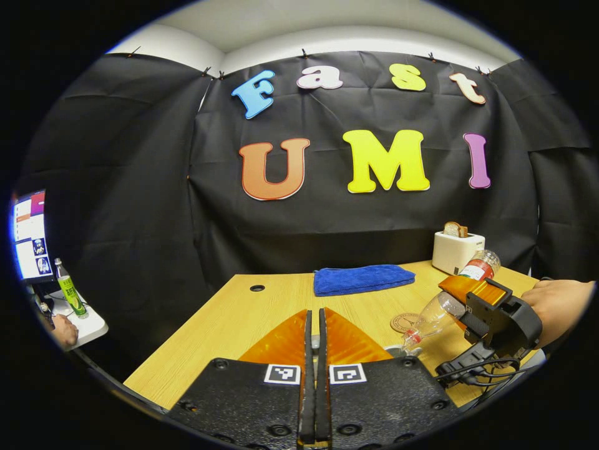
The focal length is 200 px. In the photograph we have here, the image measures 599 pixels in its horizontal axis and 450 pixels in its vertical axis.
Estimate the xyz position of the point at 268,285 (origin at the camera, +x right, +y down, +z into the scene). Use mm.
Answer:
(-109, 236, 651)

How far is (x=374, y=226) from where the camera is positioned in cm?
69.2

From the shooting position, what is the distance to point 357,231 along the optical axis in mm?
703

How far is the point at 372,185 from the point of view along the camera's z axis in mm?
698

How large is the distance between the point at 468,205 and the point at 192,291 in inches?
49.96

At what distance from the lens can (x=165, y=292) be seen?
643 mm

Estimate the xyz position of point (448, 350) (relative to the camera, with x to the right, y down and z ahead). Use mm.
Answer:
(270, 267, 219)

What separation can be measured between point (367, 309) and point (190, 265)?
2.362 feet

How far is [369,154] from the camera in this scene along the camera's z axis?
69.1cm

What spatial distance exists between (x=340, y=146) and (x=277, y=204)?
0.360 metres

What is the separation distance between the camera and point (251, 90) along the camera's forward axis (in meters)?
0.798

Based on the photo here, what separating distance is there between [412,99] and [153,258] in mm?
1352

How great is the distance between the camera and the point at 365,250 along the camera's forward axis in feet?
2.333

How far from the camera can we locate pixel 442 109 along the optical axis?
60.0 cm

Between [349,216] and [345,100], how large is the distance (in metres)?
0.591

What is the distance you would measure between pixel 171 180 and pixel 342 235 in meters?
0.752

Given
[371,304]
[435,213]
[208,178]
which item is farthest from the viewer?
[208,178]

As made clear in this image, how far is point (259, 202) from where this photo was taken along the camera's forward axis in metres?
0.773

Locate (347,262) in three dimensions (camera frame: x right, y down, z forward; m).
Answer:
(0.180, 0.164, 0.729)

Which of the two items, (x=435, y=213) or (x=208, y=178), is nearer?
(x=435, y=213)

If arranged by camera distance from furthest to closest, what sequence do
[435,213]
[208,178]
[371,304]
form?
[208,178] → [435,213] → [371,304]

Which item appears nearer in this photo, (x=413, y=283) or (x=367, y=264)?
(x=413, y=283)
